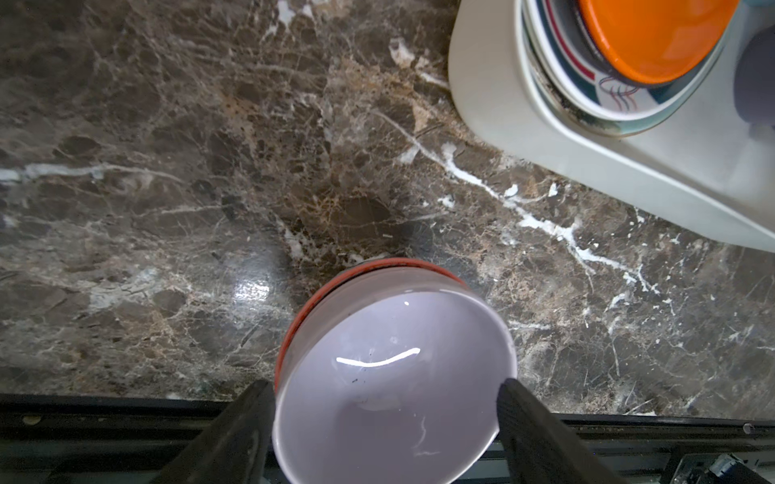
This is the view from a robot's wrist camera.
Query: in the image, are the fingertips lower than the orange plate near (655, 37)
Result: yes
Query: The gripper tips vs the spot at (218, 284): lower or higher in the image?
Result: lower
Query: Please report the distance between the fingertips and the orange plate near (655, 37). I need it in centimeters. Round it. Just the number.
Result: 25
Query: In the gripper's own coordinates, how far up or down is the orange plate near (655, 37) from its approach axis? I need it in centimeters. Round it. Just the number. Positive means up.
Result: 12
